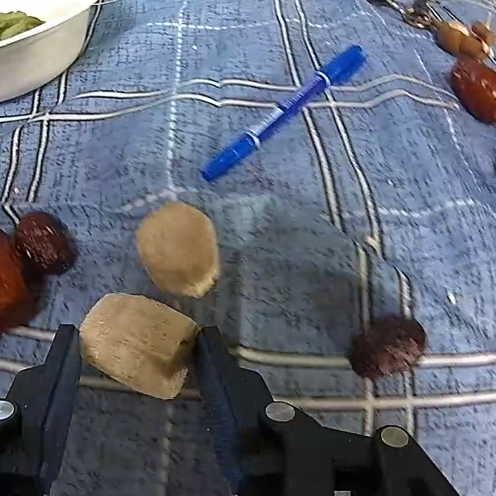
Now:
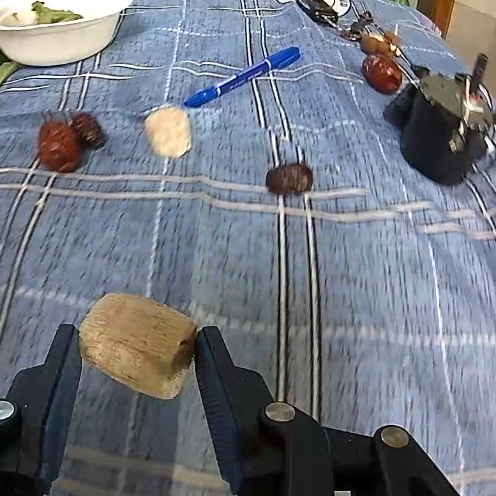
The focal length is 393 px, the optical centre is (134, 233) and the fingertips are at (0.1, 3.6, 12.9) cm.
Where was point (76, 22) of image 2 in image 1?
[23, 35]
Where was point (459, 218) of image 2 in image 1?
out of view
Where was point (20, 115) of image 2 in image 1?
out of view
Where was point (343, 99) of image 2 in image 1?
[446, 147]
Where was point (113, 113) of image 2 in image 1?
[84, 206]
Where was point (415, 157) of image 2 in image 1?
out of view
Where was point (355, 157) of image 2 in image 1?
[477, 274]
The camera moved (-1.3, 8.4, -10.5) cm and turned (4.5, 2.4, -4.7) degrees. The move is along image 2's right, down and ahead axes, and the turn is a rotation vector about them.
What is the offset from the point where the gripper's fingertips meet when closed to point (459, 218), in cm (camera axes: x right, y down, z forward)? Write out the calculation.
Same point in image 1: out of view, so can't triangulate
Estimated depth ≈ 18.0 cm
Right of the camera ≈ 20.1 cm
Down from the camera ≈ -0.9 cm
From the fingertips = (right, down, depth) − fingertips = (20.1, -0.9, 18.0) − (0.1, 3.6, 12.9) = (20.0, -4.5, 5.1) cm
Between the fingers? no
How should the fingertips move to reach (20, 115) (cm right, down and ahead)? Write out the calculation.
Same point in image 1: out of view, so can't triangulate
Estimated depth ≈ 27.5 cm
Right of the camera ≈ -8.5 cm
Down from the camera ≈ -8.8 cm
From the fingertips = (right, down, depth) − fingertips = (-8.5, -8.8, 27.5) − (0.1, 3.6, 12.9) = (-8.6, -12.4, 14.6) cm
Between the fingers? no
